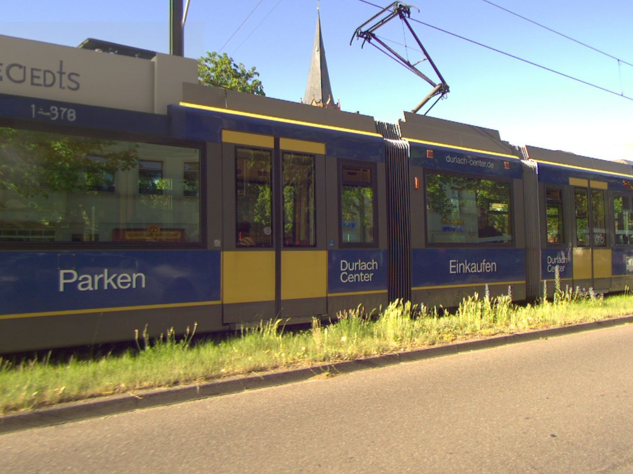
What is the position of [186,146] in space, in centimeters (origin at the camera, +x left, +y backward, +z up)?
(156, -525, 104)

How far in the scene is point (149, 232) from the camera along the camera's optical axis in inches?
195

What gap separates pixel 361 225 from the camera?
6720 millimetres

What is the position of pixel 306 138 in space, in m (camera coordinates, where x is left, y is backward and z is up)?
(0.14, -6.17, 1.33)

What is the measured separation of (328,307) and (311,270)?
0.59m

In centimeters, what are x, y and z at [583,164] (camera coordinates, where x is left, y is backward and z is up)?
(-597, -997, 156)

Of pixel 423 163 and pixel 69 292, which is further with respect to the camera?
pixel 423 163

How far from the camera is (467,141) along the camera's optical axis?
8174 mm

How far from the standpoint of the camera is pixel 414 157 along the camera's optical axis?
7230 millimetres

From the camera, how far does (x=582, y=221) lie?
10.2 meters

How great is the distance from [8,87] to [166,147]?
1.60 m

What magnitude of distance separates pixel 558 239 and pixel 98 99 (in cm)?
879

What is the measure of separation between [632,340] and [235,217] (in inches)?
227

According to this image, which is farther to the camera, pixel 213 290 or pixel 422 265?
pixel 422 265

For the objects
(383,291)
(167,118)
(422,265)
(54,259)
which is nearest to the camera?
(54,259)

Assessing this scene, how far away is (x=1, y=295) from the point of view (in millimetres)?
4270

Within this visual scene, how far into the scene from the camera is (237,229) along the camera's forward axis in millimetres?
5575

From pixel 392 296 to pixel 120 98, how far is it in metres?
4.52

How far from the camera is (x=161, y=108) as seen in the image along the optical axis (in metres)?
5.10

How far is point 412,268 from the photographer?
713 cm

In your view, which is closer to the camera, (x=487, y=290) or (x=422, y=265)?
(x=422, y=265)

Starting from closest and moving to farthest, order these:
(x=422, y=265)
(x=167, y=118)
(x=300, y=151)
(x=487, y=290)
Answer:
1. (x=167, y=118)
2. (x=300, y=151)
3. (x=422, y=265)
4. (x=487, y=290)

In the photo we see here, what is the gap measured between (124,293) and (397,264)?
4.03 m
